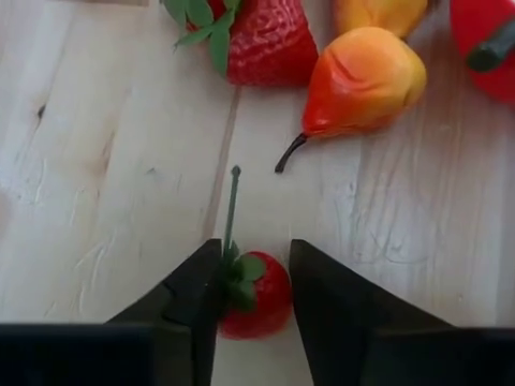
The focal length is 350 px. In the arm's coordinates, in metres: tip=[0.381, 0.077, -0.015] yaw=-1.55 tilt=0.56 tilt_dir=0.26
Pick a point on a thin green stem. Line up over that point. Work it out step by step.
Thin green stem: pixel (231, 209)
Going straight down, the gripper lands at: (258, 253)
Offset right in the image ≈ -0.010 m
Offset up in the image ≈ 0.015 m
Image right, in the arm's axes = (cos(yaw), sin(yaw)) = (cos(-1.55), sin(-1.55)) = (0.021, -1.000)
Image up, in the arm's axes = (-sin(yaw), cos(yaw)) = (1.000, 0.021)
Move = offset right × image right + offset up × image up = -0.010 × (0.021, -1.000) + 0.015 × (1.000, 0.021) = (0.015, 0.010) m
Goal = tip + move = (0.381, 0.077) + (0.015, 0.010) = (0.396, 0.087) m
Distance to move = √(0.015² + 0.010²) = 0.018 m
Lined up before the move (within 0.02 m)? 0.018 < 0.02, so yes
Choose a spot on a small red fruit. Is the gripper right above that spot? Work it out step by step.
Small red fruit: pixel (254, 303)
Going straight down, the gripper lands at: (258, 253)
Offset right in the image ≈ 0.000 m
Offset up in the image ≈ -0.014 m
Image right, in the arm's axes = (cos(yaw), sin(yaw)) = (cos(-1.55), sin(-1.55)) = (0.021, -1.000)
Image up, in the arm's axes = (-sin(yaw), cos(yaw)) = (1.000, 0.021)
Move = offset right × image right + offset up × image up = 0.000 × (0.021, -1.000) + (-0.014) × (1.000, 0.021) = (-0.014, 0.000) m
Goal = tip + move = (0.381, 0.077) + (-0.014, 0.000) = (0.367, 0.077) m
Distance to move = √((-0.014)² + 0.000²) = 0.014 m
Lined up (within 0.02 m)? 0.014 < 0.02, so yes
